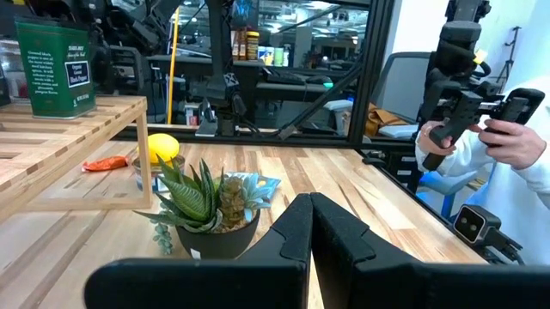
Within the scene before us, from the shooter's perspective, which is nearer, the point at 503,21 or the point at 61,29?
the point at 61,29

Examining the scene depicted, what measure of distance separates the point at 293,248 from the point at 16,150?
0.23 m

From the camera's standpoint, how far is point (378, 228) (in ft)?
1.42

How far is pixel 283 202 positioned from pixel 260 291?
45.2cm

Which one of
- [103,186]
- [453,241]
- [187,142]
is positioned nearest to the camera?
[453,241]

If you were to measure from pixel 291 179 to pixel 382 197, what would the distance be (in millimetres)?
180

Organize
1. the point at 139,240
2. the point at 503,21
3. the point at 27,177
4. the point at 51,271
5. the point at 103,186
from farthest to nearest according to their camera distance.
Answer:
the point at 503,21
the point at 103,186
the point at 139,240
the point at 51,271
the point at 27,177

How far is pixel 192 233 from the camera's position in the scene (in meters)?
0.29

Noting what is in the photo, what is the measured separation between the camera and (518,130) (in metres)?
0.37

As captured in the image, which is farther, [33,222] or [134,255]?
[33,222]

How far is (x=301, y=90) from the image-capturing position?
111.4 centimetres

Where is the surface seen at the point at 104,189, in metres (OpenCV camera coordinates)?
(-0.300, 0.056, 0.478)

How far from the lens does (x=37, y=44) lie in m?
0.23

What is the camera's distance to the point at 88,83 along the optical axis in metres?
0.28

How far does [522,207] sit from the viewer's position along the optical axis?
0.47 m

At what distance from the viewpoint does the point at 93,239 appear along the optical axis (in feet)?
1.19

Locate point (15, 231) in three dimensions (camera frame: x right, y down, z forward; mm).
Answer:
(-348, 99, 365)

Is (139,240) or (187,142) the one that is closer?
(139,240)

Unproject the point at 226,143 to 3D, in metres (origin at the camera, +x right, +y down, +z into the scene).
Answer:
(-0.137, -0.035, 0.746)

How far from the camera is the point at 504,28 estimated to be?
1926 mm

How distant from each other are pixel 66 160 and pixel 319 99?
63.3 centimetres

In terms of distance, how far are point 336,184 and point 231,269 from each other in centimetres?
54.9

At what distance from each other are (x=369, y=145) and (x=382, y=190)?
268 mm
